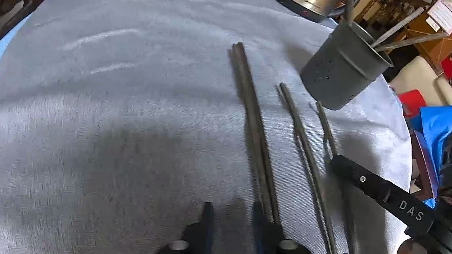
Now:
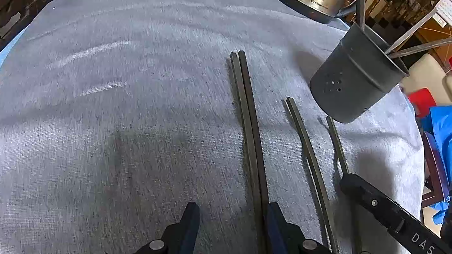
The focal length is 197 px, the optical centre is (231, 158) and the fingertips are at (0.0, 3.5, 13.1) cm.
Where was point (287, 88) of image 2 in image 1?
[281, 76]
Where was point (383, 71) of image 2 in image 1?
[369, 62]
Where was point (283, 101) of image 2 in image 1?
[276, 86]
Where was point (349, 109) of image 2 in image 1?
[337, 96]
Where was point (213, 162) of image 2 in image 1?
[213, 134]
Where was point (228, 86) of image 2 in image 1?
[229, 72]
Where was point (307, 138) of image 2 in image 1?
[298, 118]
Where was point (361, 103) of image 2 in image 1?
[348, 91]
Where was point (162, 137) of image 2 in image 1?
[167, 111]
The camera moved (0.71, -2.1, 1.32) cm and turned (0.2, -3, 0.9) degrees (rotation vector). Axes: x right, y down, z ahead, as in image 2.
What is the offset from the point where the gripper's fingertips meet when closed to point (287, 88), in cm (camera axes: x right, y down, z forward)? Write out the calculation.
Match in image 1: (281, 76)
Lens distortion: too large to triangulate
Depth ≈ 19.6 cm
Right of the camera ≈ 6.1 cm
Down from the camera ≈ -7.5 cm
From the fingertips = (right, down, depth) − fingertips = (6.1, -7.5, 19.6) − (0.0, 3.5, 13.1) = (6.1, -11.0, 6.5) cm
Between the fingers? no
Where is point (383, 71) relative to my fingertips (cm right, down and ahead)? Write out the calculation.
Match in image 1: (369, 62)
Lens distortion: too large to triangulate
Depth ≈ 12.1 cm
Right of the camera ≈ 13.4 cm
Down from the camera ≈ -7.6 cm
From the fingertips = (right, down, depth) − fingertips = (13.4, -7.6, 12.1) − (0.0, 3.5, 13.1) = (13.4, -11.1, -1.0) cm
Between the fingers? no
